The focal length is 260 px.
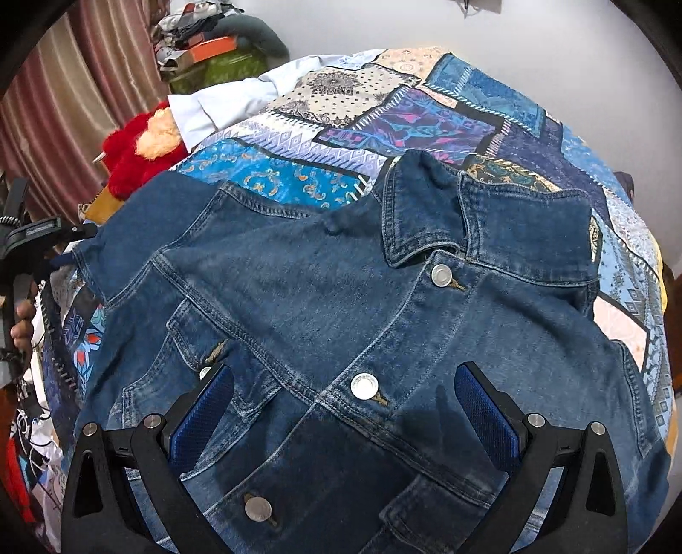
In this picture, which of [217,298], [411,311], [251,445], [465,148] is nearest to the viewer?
[251,445]

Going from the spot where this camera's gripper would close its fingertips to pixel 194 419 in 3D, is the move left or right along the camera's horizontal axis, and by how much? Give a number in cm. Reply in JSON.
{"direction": "left", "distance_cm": 5.2}

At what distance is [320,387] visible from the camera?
15.3 centimetres

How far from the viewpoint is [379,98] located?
0.375 metres

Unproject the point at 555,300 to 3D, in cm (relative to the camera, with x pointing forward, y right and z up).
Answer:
(14.2, 15.1, -0.9)

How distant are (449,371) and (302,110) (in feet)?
1.420

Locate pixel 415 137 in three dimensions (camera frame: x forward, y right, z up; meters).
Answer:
(0.300, 0.096, 0.201)

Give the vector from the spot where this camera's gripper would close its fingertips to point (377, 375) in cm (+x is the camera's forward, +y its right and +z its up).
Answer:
(2.2, 1.9, -1.6)

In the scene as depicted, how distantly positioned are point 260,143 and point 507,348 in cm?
37.3

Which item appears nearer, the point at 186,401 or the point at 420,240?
the point at 186,401

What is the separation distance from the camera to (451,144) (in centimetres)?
27.5

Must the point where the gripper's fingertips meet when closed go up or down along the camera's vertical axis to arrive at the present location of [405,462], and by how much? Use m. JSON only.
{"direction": "down", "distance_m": 0.060}

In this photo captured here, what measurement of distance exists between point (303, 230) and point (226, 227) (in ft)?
0.269

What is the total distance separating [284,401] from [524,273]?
0.615 feet

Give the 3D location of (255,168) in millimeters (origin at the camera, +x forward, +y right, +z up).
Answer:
(305, -115, 156)

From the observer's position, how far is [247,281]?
215 millimetres

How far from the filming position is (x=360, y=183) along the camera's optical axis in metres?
0.256

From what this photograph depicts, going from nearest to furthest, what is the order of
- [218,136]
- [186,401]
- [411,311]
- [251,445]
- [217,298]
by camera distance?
1. [186,401]
2. [251,445]
3. [411,311]
4. [217,298]
5. [218,136]

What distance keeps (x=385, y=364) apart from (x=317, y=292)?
7.9cm

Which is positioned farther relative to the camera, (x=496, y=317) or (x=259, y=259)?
(x=259, y=259)

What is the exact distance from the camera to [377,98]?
37.6cm

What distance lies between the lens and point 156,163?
34.8 centimetres

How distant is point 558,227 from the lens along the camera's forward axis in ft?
0.470

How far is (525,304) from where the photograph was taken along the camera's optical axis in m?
0.150

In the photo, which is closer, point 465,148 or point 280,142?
point 465,148

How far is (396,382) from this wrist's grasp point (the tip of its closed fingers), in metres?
0.040

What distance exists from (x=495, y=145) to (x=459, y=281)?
0.228 metres
